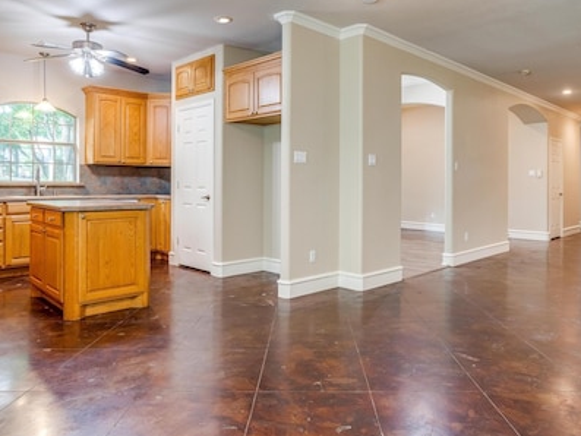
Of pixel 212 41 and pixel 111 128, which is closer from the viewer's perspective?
pixel 212 41

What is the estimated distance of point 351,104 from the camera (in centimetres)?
441

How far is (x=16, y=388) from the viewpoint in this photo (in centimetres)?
244

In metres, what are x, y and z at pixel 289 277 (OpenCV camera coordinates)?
(-0.01, 0.54, 4.21)

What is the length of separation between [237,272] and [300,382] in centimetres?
287

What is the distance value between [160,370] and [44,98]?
4.89 meters

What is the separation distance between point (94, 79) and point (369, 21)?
167 inches

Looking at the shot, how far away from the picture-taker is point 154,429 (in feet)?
6.70

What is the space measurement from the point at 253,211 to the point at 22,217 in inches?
104

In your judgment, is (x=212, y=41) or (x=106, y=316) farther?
(x=212, y=41)

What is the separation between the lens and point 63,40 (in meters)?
4.92

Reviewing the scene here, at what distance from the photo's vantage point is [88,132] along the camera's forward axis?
20.6 feet

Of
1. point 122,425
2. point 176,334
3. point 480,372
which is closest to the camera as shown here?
point 122,425

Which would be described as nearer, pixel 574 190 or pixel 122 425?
pixel 122 425

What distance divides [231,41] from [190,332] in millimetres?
3236

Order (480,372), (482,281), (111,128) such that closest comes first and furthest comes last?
(480,372) → (482,281) → (111,128)

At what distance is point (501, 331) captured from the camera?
10.8ft

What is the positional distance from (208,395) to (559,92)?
7.44m

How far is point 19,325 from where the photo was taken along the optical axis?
3482mm

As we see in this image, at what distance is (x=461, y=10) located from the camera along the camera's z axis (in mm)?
3770

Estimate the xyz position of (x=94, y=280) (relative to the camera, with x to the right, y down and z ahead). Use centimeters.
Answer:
(-154, 48, 363)

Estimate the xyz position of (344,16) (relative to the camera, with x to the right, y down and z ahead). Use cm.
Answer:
(51, -187, 401)

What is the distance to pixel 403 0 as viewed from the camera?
3.57m
